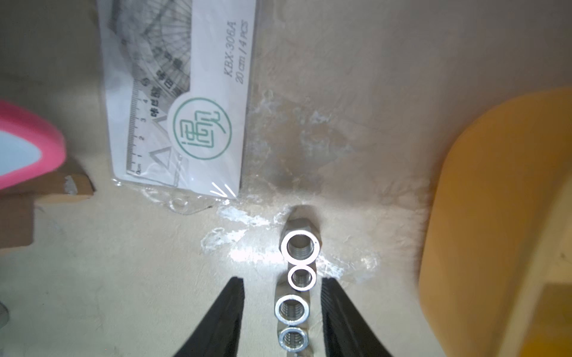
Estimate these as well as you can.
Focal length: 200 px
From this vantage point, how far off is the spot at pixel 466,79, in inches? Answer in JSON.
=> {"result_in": 4.2}
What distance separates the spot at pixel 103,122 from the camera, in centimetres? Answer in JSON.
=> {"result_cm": 12.3}
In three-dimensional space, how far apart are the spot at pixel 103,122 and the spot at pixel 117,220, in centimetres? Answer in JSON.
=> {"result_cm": 6.1}
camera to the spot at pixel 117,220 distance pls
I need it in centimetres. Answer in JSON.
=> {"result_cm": 13.9}
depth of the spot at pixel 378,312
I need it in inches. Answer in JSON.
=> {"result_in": 5.7}
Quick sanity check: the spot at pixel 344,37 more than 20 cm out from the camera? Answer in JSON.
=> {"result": false}
